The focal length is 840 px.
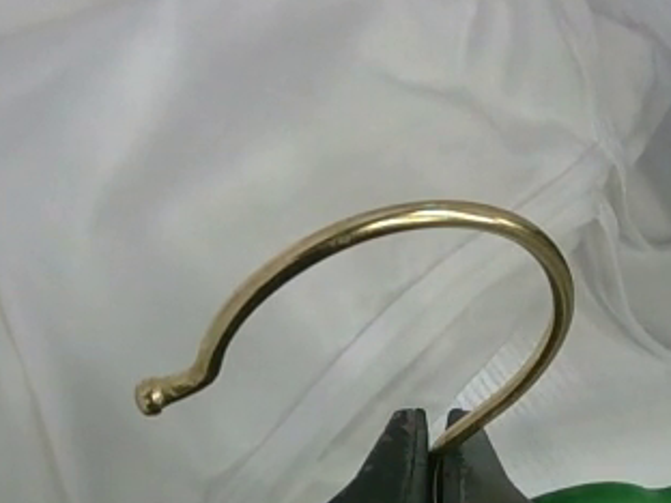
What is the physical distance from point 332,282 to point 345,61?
0.061 metres

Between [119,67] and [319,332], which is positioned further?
[319,332]

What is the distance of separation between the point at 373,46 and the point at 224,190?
53mm

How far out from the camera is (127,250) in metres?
0.206

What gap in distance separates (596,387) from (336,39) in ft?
0.462

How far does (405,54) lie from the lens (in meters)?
0.225

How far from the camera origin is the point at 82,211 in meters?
0.201

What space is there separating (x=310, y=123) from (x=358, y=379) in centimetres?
7.3

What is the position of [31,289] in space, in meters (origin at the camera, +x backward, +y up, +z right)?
(-0.193, -0.009, -0.066)

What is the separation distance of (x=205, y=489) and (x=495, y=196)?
116 mm

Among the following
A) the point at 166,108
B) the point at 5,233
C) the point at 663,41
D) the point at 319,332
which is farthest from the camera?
the point at 663,41

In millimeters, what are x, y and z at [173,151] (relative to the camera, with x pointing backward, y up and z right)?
(-211, 24, -39)

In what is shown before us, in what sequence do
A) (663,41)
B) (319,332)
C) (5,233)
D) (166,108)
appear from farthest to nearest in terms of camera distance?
(663,41)
(319,332)
(166,108)
(5,233)

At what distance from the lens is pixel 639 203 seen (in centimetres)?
28.4

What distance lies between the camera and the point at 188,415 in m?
0.218

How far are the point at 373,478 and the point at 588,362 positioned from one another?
0.598ft

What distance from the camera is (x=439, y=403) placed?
253 millimetres

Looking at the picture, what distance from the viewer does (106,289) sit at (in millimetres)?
205

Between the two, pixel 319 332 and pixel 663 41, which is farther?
pixel 663 41

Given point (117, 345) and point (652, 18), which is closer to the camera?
point (117, 345)

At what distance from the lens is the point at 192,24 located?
210mm

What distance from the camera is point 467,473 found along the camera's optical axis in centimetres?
10.6

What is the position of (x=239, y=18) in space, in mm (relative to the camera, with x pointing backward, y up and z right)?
(-213, 56, -23)
